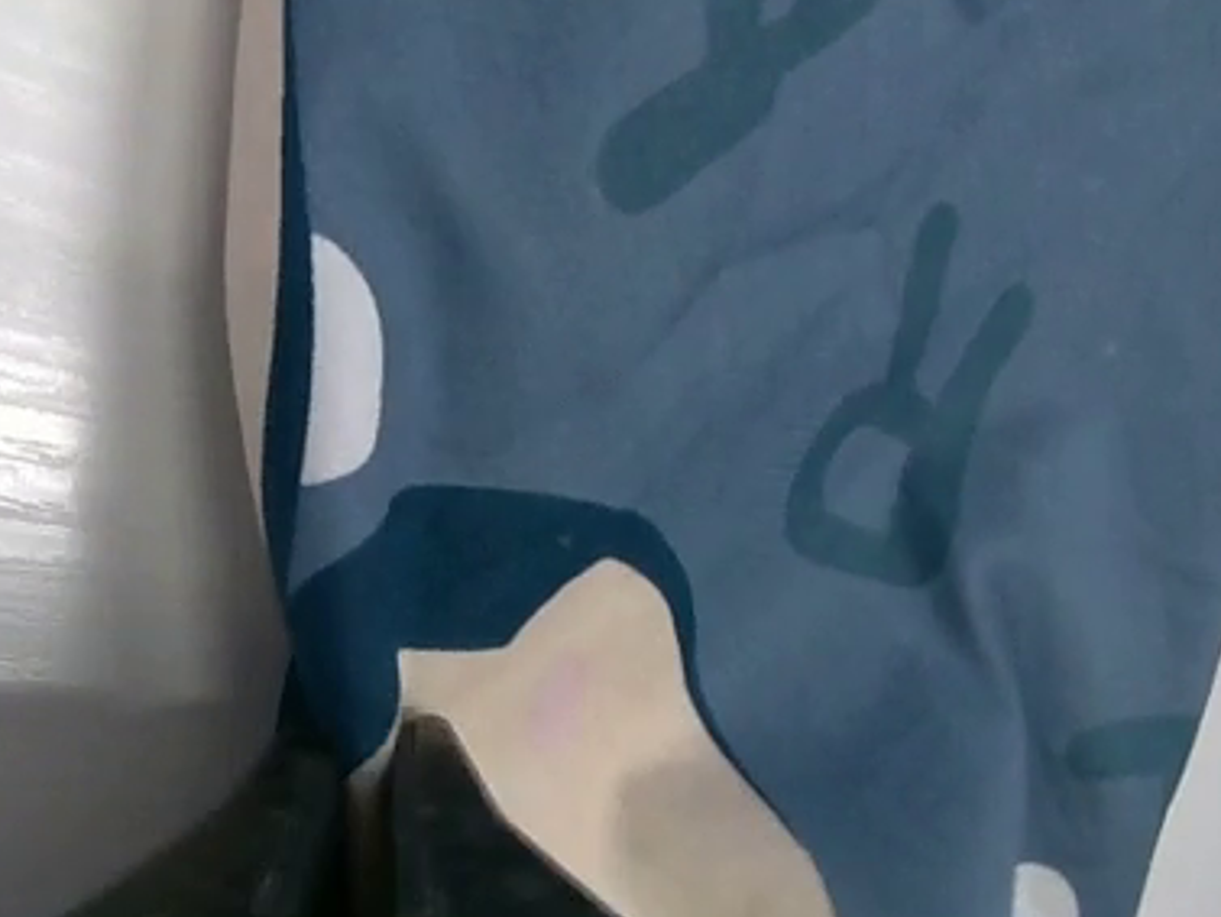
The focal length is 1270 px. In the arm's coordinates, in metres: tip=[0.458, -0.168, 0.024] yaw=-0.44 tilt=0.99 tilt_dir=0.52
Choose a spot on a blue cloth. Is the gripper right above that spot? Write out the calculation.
Blue cloth: pixel (837, 189)
Where the gripper would land: (338, 722)
Offset right in the picture ~ 0.079 m
Offset up in the picture ~ 0.069 m
Picture right, in the arm's axes = (cos(yaw), sin(yaw)) = (cos(-0.44), sin(-0.44)) = (0.905, -0.426)
Picture up, in the arm's axes = (-sin(yaw), cos(yaw)) = (0.426, 0.905)
Move = offset right * picture right + offset up * picture up = 0.079 * (0.905, -0.426) + 0.069 * (0.426, 0.905) = (0.101, 0.029) m
New position = tip + move = (0.458, -0.168) + (0.101, 0.029) = (0.559, -0.139) m
Distance to move = sqrt(0.101**2 + 0.029**2) = 0.105 m
Lined up (within 0.02 m)? 0.105 >= 0.02, so no
